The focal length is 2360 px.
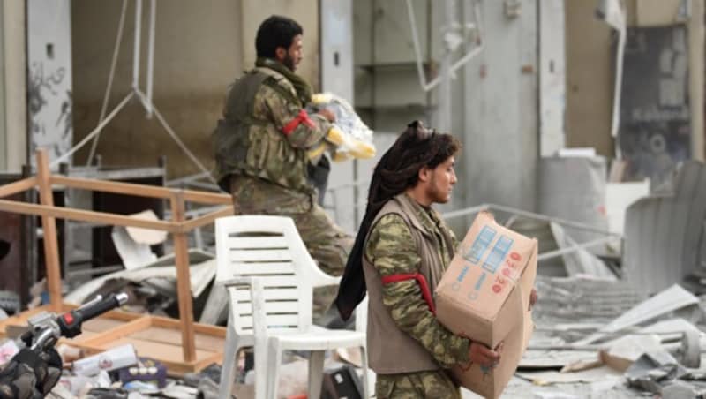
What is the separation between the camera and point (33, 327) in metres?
7.78

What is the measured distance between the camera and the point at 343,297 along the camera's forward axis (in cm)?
826

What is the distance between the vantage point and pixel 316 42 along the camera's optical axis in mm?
23297

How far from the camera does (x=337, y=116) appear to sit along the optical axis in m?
13.5

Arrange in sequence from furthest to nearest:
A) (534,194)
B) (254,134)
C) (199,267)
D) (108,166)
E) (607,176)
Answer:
(607,176), (534,194), (108,166), (199,267), (254,134)

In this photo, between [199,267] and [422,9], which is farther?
[422,9]

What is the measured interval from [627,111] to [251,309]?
104 ft

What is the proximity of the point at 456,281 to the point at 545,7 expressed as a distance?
23.2m

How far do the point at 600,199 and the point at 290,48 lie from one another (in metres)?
17.7

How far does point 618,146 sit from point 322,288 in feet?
96.2

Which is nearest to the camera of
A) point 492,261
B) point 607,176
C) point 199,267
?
point 492,261

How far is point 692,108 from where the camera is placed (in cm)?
4103

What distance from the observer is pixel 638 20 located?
4169 cm

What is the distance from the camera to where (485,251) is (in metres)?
7.59

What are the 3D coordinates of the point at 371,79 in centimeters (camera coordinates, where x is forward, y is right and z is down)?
(3375, 26, -173)

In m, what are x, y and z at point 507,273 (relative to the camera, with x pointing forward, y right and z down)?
(7.48, 0.49, 0.23)

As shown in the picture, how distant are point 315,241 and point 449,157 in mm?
5139

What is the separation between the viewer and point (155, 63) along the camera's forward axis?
78.6 feet

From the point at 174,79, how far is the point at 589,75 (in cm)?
1913

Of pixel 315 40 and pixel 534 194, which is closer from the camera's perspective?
pixel 315 40

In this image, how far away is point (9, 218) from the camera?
1561cm

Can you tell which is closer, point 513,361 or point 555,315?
point 513,361

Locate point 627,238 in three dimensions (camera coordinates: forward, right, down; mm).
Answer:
(23297, 2718, 388)
